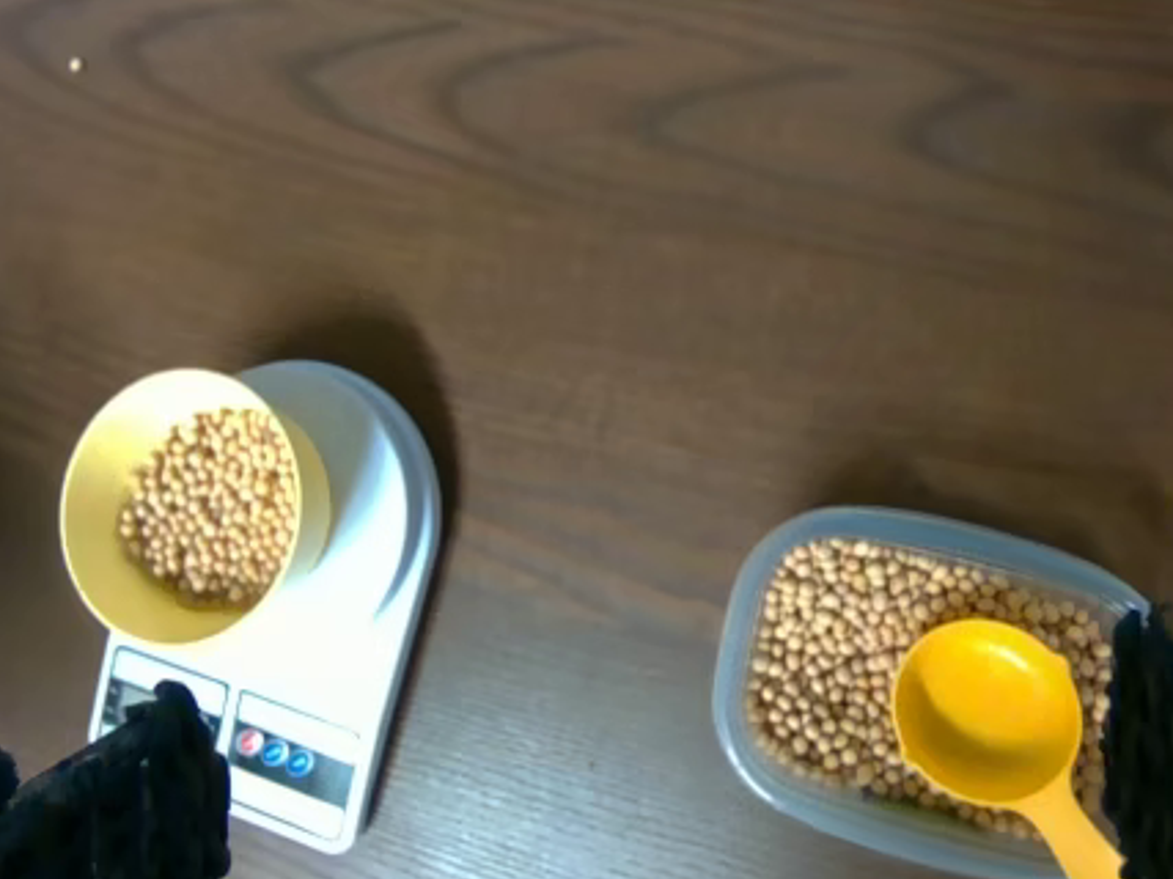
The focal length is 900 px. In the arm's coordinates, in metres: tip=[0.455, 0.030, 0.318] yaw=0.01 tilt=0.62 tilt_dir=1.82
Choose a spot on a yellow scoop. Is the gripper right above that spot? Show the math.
Yellow scoop: at (987, 710)
Spot straight below the gripper: (743, 627)
Offset right in the image ≈ 0.090 m
Offset up in the image ≈ -0.030 m
Image right, in the arm's axes = (cos(yaw), sin(yaw)) = (cos(0.01), sin(0.01)) = (1.000, 0.010)
Image up, in the arm's axes = (-sin(yaw), cos(yaw)) = (-0.010, 1.000)
Move = offset right · image right + offset up · image up = 0.090 · (1.000, 0.010) + (-0.030) · (-0.010, 1.000) = (0.090, -0.029) m
Goal = tip + move = (0.455, 0.030) + (0.090, -0.029) = (0.545, 0.001) m
Length of the move = √(0.090² + (-0.029)²) = 0.095 m
Lined up (within 0.02 m)? 0.095 ≥ 0.02, so no
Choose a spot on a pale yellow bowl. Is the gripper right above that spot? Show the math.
Pale yellow bowl: at (133, 602)
Spot straight below the gripper: (743, 627)
Offset right in the image ≈ -0.268 m
Offset up in the image ≈ 0.005 m
Image right, in the arm's axes = (cos(yaw), sin(yaw)) = (cos(0.01), sin(0.01)) = (1.000, 0.010)
Image up, in the arm's axes = (-sin(yaw), cos(yaw)) = (-0.010, 1.000)
Move = offset right · image right + offset up · image up = -0.268 · (1.000, 0.010) + 0.005 · (-0.010, 1.000) = (-0.268, 0.002) m
Goal = tip + move = (0.455, 0.030) + (-0.268, 0.002) = (0.187, 0.032) m
Length of the move = √((-0.268)² + 0.002²) = 0.268 m
Lined up (within 0.02 m)? 0.268 ≥ 0.02, so no
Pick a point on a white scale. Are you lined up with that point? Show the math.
White scale: at (292, 677)
Spot straight below the gripper: (743, 627)
Offset right in the image ≈ -0.215 m
Offset up in the image ≈ -0.030 m
Image right, in the arm's axes = (cos(yaw), sin(yaw)) = (cos(0.01), sin(0.01)) = (1.000, 0.010)
Image up, in the arm's axes = (-sin(yaw), cos(yaw)) = (-0.010, 1.000)
Move = offset right · image right + offset up · image up = -0.215 · (1.000, 0.010) + (-0.030) · (-0.010, 1.000) = (-0.215, -0.032) m
Goal = tip + move = (0.455, 0.030) + (-0.215, -0.032) = (0.240, -0.002) m
Length of the move = √((-0.215)² + (-0.032)²) = 0.217 m
Lined up (within 0.02 m)? 0.217 ≥ 0.02, so no
